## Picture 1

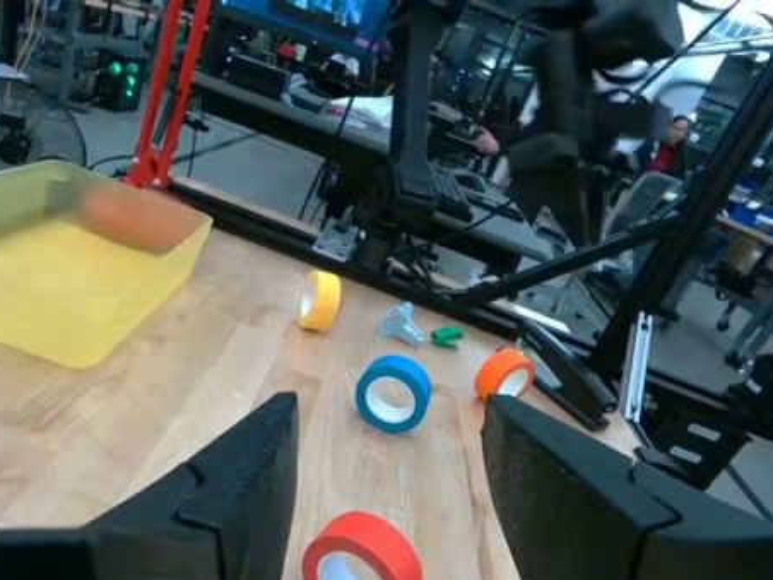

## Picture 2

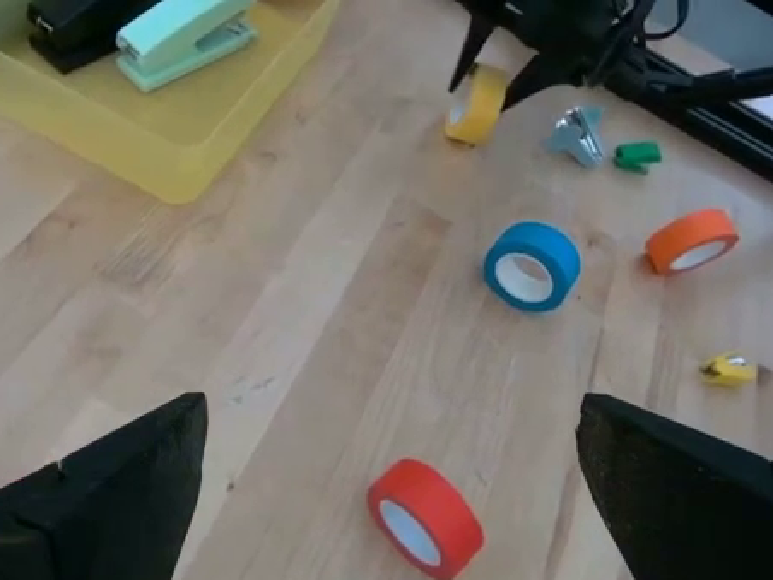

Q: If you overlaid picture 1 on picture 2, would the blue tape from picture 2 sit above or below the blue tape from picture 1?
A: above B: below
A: A
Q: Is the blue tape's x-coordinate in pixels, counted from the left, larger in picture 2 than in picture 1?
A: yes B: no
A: A
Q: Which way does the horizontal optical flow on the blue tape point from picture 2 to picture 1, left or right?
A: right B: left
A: B
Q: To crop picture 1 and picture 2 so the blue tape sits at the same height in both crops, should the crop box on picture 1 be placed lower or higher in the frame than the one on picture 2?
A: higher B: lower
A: B
